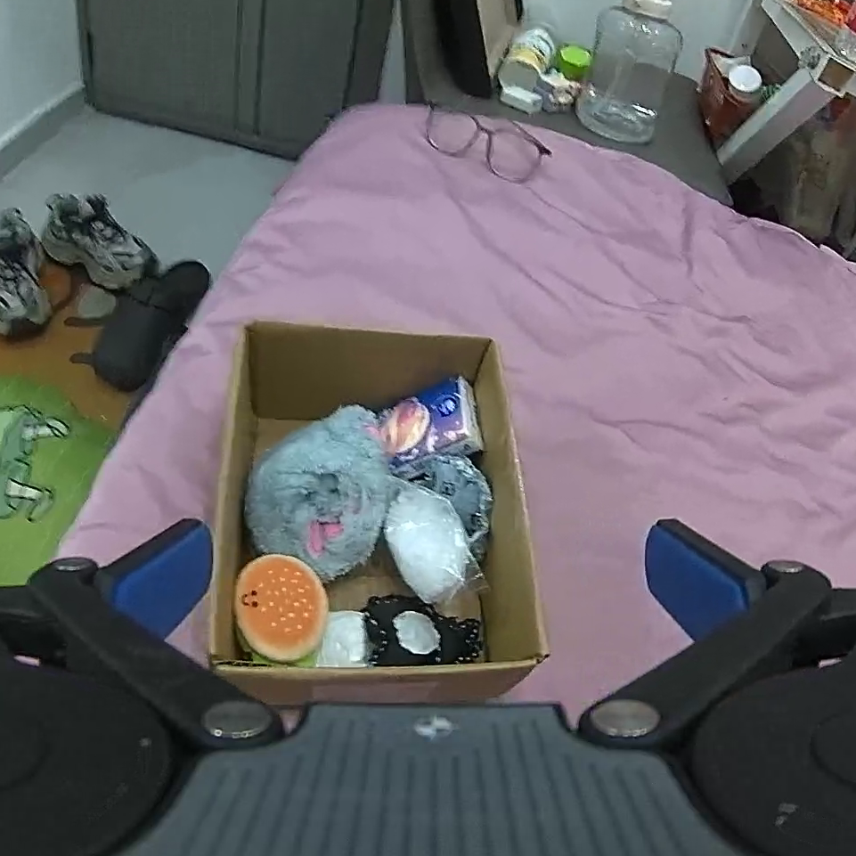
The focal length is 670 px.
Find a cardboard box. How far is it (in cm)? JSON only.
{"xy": [292, 373], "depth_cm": 41.6}
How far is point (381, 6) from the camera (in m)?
1.158
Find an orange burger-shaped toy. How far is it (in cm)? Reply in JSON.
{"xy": [282, 607], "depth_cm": 31.9}
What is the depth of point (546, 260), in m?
0.606
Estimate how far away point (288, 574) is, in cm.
33.3
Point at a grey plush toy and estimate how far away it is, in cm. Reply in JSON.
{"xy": [316, 494], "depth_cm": 36.2}
